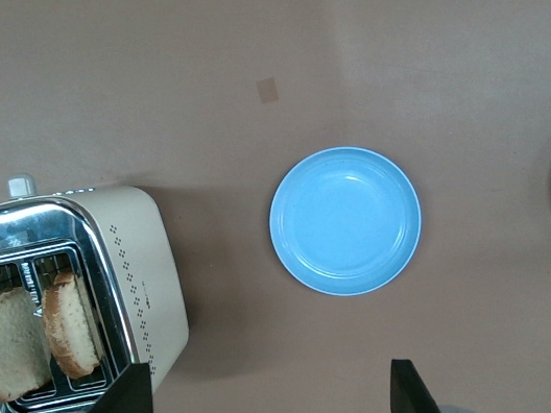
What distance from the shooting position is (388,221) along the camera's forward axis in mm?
538

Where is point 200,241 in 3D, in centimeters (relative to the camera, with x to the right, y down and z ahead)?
(-10.3, 4.9, 57.0)

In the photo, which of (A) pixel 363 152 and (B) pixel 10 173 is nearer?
(A) pixel 363 152

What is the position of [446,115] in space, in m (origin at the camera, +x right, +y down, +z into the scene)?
(0.226, -0.121, 0.525)

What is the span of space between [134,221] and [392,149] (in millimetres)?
339

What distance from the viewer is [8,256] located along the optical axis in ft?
1.312

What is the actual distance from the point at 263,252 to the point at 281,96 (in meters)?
0.213

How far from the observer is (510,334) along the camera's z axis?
551 mm

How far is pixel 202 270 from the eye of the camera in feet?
1.884

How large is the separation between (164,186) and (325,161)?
0.222 meters

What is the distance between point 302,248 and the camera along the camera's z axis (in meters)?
0.551

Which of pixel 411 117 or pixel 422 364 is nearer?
pixel 411 117

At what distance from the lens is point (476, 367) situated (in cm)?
56.0

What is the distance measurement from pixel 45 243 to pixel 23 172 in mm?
238

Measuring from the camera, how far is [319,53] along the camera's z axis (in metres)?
0.529

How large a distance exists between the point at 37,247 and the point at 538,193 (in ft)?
1.976

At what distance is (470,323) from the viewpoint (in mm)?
554

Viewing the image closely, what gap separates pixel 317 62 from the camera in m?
0.530

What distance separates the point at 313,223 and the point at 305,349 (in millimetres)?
186

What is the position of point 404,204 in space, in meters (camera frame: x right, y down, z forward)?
(0.172, -0.002, 0.530)

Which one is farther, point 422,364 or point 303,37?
point 422,364
